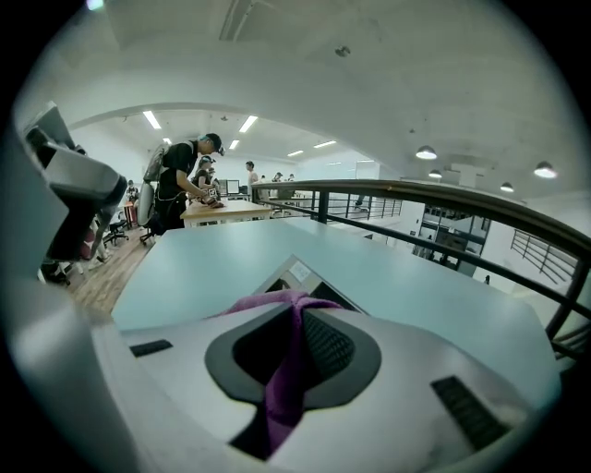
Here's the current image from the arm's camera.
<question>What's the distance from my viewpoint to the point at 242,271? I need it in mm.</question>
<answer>The depth is 303 mm.</answer>
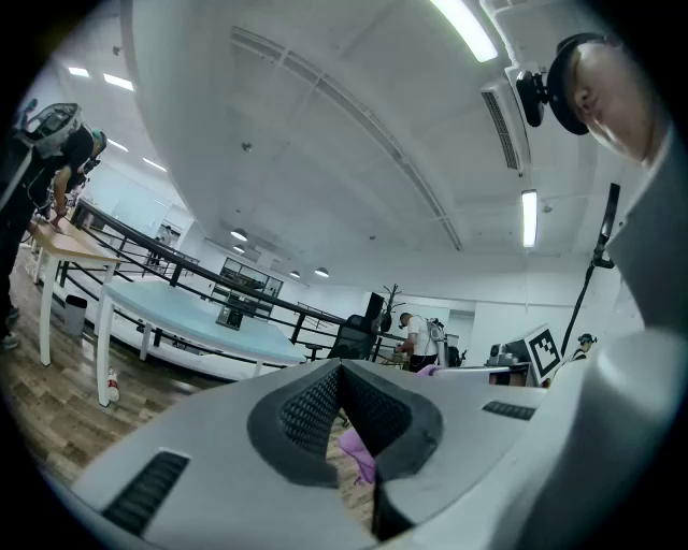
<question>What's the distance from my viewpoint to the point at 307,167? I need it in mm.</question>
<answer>The depth is 2387 mm.</answer>
